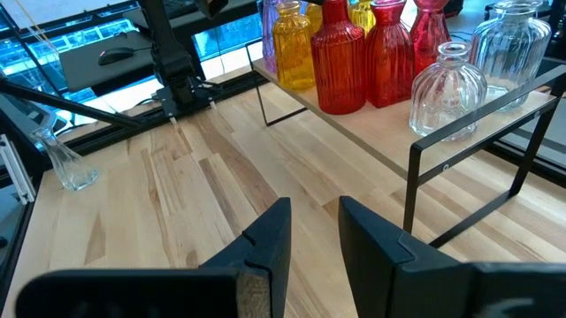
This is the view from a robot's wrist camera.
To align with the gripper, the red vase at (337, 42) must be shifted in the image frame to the left.
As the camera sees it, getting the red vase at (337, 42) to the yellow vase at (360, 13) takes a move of 2.8 centimetres to the right, 3.9 centimetres up and 1.5 centimetres forward.
